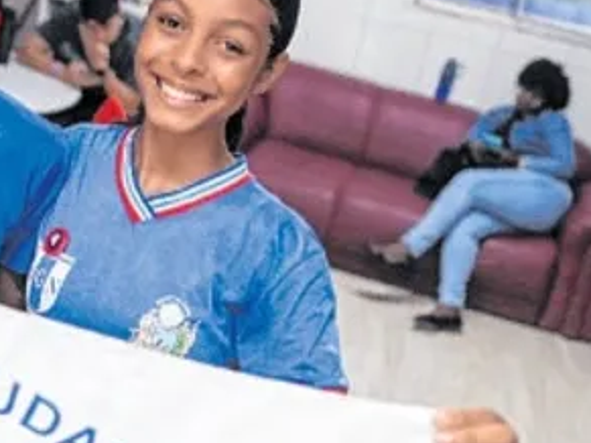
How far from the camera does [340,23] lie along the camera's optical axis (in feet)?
18.0

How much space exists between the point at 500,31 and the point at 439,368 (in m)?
1.97

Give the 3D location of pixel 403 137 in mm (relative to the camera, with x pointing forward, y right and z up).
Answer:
(5265, 530, 424)

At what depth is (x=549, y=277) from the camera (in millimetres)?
4863

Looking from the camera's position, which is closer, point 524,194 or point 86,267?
point 86,267

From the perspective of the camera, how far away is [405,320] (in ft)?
15.3

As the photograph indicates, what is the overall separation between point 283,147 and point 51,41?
1.34m

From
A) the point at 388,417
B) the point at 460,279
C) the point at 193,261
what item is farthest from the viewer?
the point at 460,279

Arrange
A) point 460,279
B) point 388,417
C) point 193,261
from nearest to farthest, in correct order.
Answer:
point 388,417, point 193,261, point 460,279

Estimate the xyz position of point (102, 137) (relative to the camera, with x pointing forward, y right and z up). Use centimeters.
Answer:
(127, -24, 11)

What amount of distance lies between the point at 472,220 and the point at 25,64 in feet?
6.98

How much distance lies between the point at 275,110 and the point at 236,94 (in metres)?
4.17

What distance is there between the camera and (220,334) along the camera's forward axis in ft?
3.87

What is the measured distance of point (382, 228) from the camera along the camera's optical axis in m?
4.89

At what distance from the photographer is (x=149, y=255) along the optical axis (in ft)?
3.85

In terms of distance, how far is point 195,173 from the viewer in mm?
1211

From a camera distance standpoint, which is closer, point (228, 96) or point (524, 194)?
point (228, 96)

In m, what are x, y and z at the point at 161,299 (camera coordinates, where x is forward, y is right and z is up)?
(1.17, -0.16, -0.09)

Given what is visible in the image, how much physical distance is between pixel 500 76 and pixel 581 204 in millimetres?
877

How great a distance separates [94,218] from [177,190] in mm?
107

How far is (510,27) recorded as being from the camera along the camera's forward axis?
17.5ft

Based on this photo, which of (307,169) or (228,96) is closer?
(228,96)

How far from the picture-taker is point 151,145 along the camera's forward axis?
1.21 m
